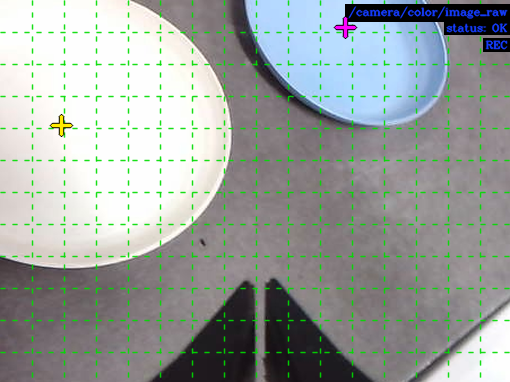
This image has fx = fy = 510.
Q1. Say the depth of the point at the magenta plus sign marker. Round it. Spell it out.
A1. Forty-eight centimetres.

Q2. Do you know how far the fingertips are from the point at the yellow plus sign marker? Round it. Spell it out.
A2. Twenty-six centimetres.

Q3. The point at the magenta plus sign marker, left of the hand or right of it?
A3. Right.

